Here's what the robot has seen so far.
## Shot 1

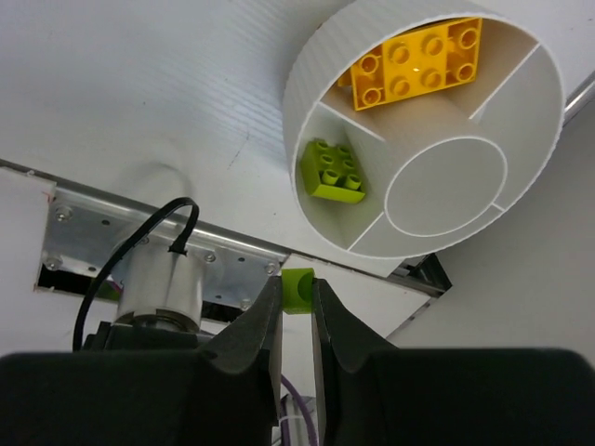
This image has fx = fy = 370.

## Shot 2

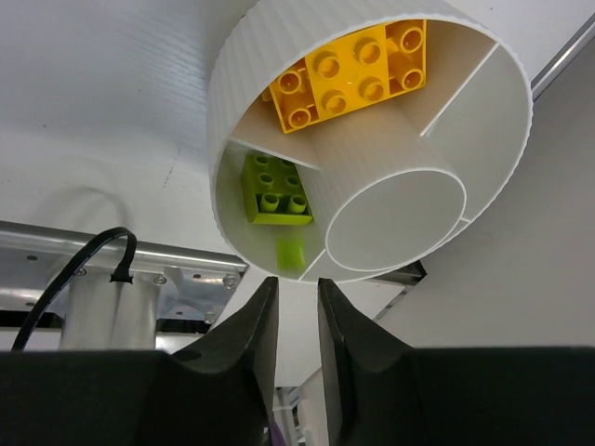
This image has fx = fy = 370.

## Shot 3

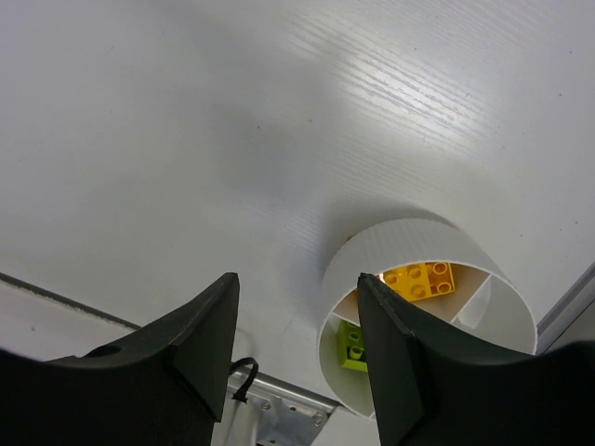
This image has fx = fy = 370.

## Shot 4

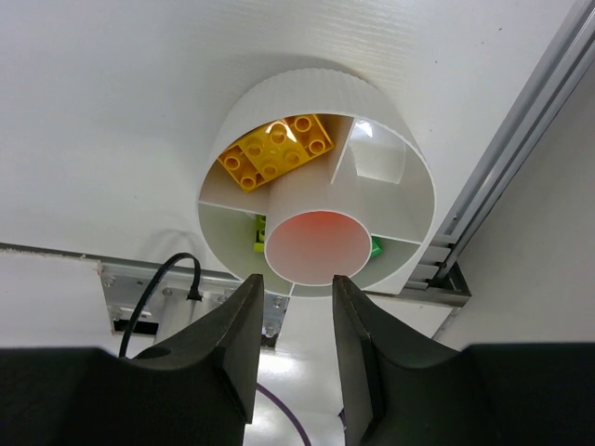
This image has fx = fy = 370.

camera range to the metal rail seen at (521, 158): 34.5 cm
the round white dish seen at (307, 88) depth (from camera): 20.4 cm
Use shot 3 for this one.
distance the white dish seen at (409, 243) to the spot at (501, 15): 17.0 cm
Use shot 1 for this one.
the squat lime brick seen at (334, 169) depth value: 24.0 cm
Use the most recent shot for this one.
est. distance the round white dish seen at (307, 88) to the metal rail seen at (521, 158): 24.9 cm
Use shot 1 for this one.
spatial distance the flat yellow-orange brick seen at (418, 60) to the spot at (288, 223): 19.4 cm
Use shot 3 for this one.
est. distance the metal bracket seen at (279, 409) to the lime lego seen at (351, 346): 14.9 cm
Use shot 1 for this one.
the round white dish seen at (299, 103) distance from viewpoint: 18.5 cm
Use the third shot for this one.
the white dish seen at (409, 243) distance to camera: 24.6 cm
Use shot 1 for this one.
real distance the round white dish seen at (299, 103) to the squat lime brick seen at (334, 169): 6.4 cm
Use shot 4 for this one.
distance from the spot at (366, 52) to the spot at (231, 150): 12.1 cm
